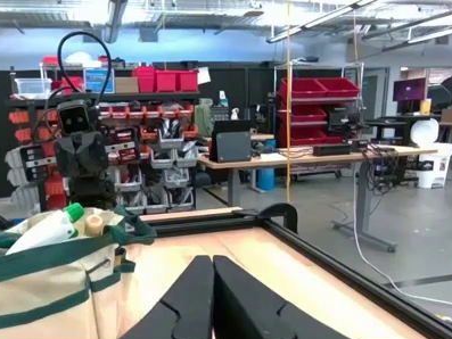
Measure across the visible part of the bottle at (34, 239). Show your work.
Real span ≈ 7.2 cm
Endpoints: (7, 254), (84, 214)
Span in pixels = √((84 - 7)² + (254 - 214)²) = 87 px
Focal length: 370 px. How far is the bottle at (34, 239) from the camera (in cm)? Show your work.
Distance from the camera = focal length · real span / span in pixels = 370 · 7.2 / 87 = 30.6 cm
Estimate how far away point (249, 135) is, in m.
2.288
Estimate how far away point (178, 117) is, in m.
2.186
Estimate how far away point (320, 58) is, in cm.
504.9
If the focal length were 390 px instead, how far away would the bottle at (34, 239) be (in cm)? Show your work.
Distance from the camera = focal length · real span / span in pixels = 390 · 7.2 / 87 = 32.3 cm
